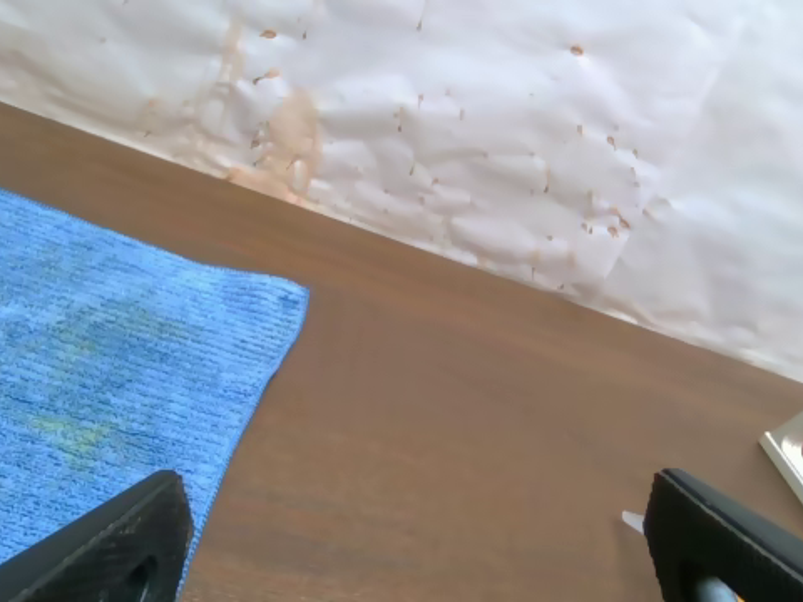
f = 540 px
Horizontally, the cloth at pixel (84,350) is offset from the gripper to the left.
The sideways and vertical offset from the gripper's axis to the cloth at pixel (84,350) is 8.0 inches to the left and 3.7 inches down.
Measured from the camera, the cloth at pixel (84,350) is 12.7 inches away.
